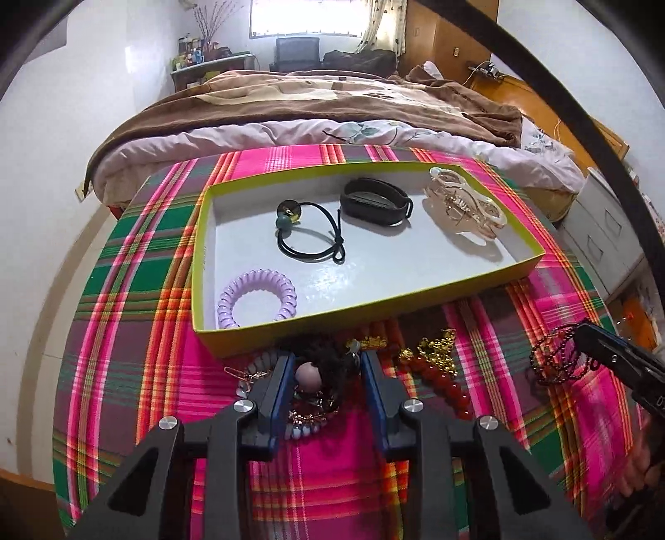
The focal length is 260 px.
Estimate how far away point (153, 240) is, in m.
0.202
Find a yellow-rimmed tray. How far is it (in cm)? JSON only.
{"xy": [437, 297], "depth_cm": 15.5}
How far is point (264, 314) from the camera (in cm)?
15.9
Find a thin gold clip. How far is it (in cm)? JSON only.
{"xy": [241, 373], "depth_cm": 13.4}
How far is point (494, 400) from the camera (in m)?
0.130
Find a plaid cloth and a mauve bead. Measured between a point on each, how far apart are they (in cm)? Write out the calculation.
Plaid cloth: pixel (137, 374), depth ≈ 12.7 cm
Mauve bead: pixel (309, 373), depth ≈ 11.9 cm
Offset in the image plane ≈ 11.8 cm
Depth offset = 12.7 - 11.9 = 0.8 cm
Straight-line distance = sqrt(offset in the image plane^2 + depth offset^2) = sqrt(11.8^2 + 0.8^2) = 11.8 cm
